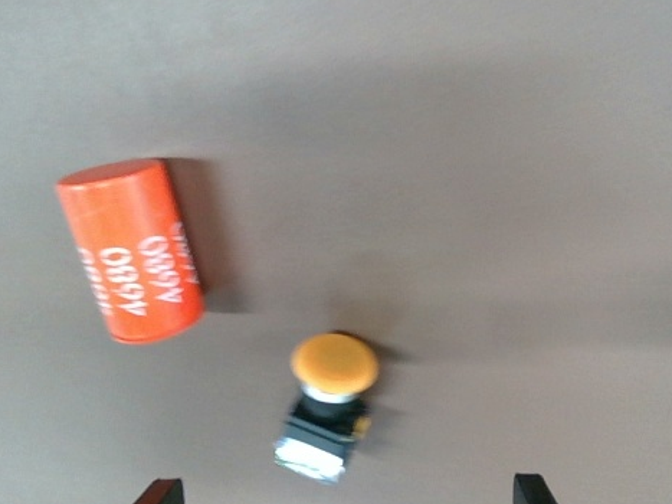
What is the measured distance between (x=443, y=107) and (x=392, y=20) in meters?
0.038

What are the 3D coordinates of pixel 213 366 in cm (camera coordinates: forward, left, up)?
(32.5, 7.0, -6.6)

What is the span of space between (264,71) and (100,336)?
0.657ft

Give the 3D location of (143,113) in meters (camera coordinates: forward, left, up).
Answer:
(0.275, 0.090, 0.065)

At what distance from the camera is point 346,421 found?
278 millimetres

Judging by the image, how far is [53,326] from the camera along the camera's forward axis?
0.360 metres

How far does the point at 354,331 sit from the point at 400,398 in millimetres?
43

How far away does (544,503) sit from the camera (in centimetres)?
12.4

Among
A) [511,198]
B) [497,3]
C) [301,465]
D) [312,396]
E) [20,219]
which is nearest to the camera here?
[497,3]

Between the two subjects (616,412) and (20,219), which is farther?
(20,219)

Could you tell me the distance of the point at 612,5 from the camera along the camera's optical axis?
18.6 cm

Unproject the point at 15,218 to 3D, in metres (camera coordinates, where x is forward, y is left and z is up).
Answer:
(0.334, 0.181, 0.019)

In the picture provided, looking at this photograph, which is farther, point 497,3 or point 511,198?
point 511,198

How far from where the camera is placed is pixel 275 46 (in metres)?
0.237

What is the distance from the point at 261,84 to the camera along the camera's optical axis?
0.246 metres

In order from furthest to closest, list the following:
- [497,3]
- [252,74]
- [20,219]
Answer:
[20,219] > [252,74] > [497,3]

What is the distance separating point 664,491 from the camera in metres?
0.249

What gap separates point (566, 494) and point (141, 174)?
0.258 metres

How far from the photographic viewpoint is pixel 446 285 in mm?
250

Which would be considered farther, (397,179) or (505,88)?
(397,179)

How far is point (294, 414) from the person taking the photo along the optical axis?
11.03 inches

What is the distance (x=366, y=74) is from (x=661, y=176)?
0.396ft

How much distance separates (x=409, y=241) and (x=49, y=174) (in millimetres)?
198
